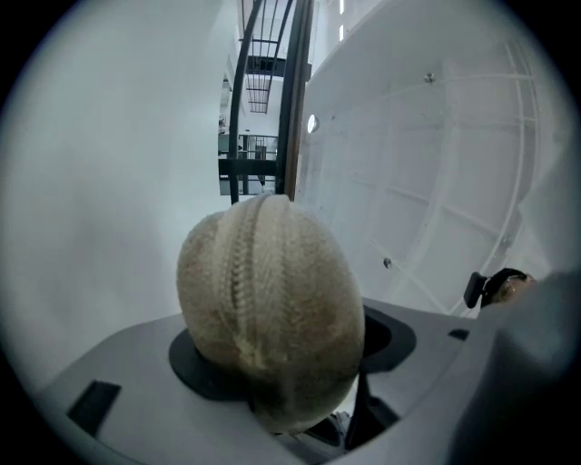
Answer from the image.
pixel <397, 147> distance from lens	141 centimetres
